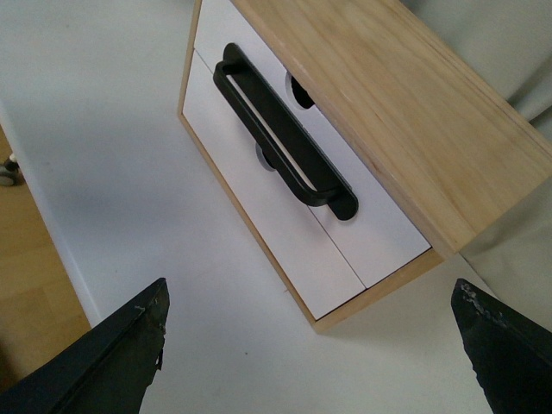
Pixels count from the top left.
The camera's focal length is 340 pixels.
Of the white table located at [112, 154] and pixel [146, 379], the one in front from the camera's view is pixel [146, 379].
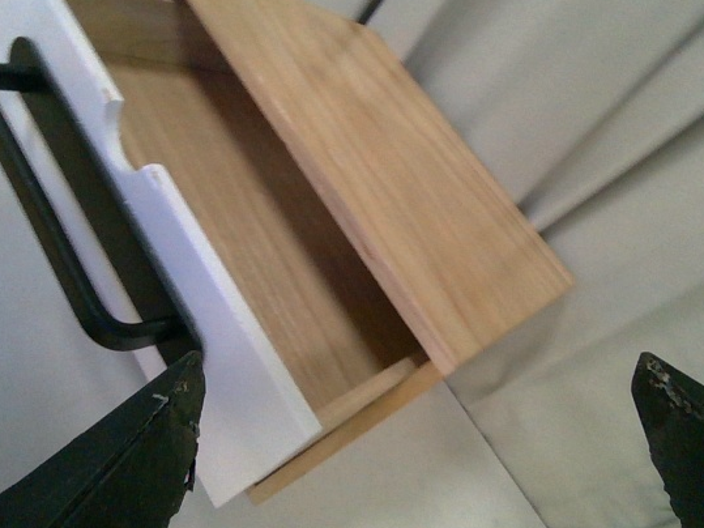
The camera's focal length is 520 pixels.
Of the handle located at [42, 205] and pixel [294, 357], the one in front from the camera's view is the handle located at [42, 205].
